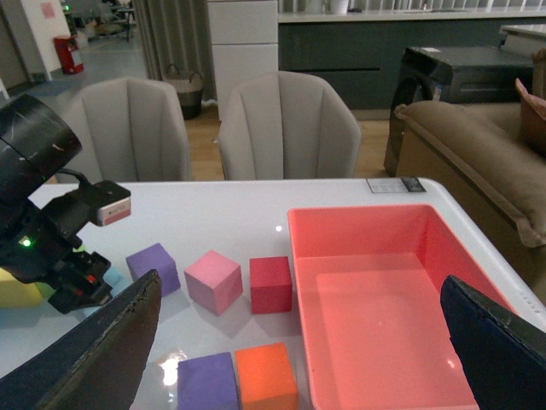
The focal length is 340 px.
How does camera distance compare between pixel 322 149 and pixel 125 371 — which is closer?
pixel 125 371

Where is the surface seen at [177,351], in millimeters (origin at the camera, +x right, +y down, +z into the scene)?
(-135, 199, 472)

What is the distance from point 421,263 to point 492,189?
642 mm

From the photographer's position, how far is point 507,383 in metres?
0.076

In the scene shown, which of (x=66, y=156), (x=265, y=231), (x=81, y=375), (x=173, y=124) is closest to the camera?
(x=81, y=375)

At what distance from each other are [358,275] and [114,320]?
1.780ft

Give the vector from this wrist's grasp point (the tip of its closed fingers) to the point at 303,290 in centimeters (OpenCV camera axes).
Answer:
(4.1, 11.1, 45.4)

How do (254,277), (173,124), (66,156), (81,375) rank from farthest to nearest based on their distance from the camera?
(173,124) → (254,277) → (66,156) → (81,375)

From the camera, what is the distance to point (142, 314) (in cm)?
8.6

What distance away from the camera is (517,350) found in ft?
0.238

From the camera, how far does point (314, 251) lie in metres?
0.610

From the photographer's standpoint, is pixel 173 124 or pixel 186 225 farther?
pixel 173 124

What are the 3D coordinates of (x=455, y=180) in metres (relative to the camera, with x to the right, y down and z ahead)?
(0.692, -0.108, 1.286)

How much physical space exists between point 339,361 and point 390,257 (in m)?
0.239

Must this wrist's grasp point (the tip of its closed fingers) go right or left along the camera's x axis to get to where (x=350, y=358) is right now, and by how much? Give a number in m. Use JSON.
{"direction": "right", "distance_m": 0.095}

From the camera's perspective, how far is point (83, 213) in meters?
0.346

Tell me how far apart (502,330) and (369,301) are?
0.483 metres

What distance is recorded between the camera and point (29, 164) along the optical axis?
0.274m

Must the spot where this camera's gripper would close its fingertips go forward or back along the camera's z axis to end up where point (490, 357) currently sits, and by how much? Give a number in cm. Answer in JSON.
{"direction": "back", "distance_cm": 2.0}

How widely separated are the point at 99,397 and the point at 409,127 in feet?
5.969

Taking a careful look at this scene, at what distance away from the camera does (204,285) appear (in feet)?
1.635

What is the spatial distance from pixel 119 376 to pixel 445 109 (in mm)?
1659

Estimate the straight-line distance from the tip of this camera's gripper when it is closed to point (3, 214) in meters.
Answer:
0.295

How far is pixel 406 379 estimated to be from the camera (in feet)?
1.394

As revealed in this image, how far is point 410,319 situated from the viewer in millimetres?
503

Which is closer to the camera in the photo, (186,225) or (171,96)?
(186,225)

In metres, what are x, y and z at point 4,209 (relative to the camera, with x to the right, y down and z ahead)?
(-0.224, 0.000, 0.280)
